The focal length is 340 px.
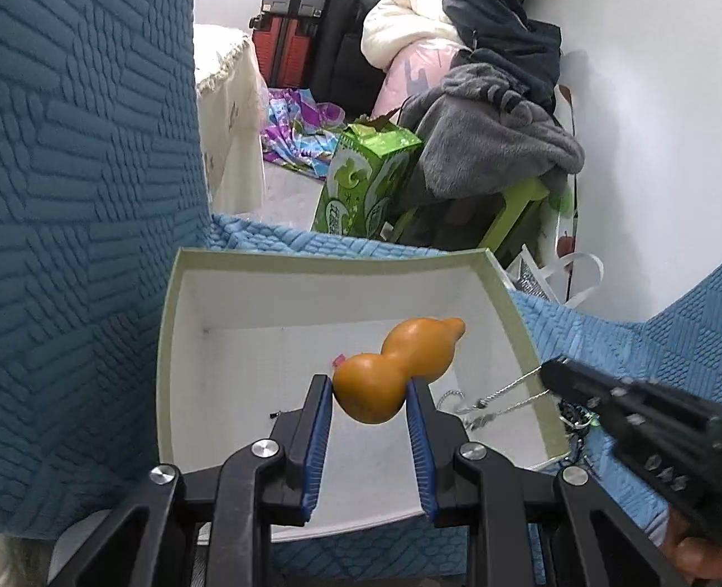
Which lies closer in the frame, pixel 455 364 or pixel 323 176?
pixel 455 364

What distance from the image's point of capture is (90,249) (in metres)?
0.153

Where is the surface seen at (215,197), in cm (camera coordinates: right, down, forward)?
(-27.0, -17.8, 58.0)

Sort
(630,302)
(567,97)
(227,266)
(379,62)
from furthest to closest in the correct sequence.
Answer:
(379,62), (567,97), (630,302), (227,266)

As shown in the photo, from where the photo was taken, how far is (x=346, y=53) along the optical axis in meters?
1.053

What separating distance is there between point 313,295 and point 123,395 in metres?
0.171

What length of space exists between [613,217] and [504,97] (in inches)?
15.51

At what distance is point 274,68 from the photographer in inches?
46.48

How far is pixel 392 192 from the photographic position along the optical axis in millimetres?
846

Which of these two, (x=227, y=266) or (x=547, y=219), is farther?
(x=547, y=219)

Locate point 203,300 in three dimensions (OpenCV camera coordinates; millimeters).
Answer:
(-123, 5, 249)

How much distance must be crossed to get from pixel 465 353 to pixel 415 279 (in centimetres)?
8.4

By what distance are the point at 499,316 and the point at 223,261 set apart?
0.212 metres

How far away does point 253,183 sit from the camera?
28.44 inches

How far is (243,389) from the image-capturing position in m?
0.265

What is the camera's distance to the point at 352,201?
752mm

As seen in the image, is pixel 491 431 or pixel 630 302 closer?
pixel 491 431

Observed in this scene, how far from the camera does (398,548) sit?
0.713 feet

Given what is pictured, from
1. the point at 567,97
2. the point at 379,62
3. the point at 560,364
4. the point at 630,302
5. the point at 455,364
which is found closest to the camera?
the point at 560,364

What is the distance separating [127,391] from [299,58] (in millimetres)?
1407

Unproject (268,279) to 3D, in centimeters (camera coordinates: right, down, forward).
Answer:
(-6.9, -1.0, 25.0)

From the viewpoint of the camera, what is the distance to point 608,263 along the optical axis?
2.176 ft

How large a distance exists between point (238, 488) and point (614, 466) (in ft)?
1.518
